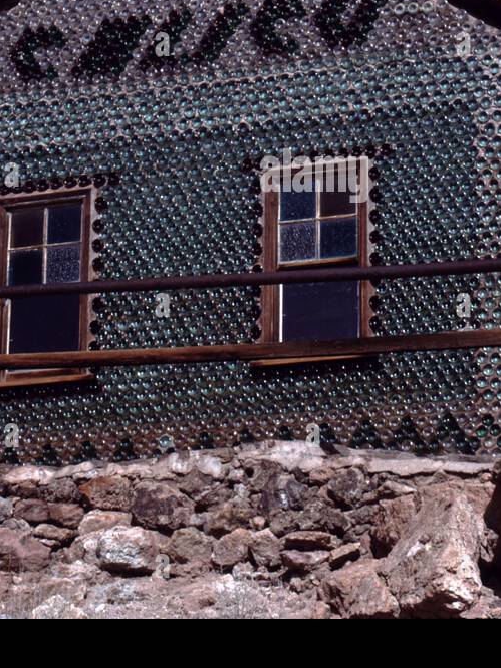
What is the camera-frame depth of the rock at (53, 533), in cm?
1204.7
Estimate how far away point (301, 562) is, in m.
11.312
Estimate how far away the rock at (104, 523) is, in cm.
1193.0
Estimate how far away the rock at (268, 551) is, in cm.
1146.1
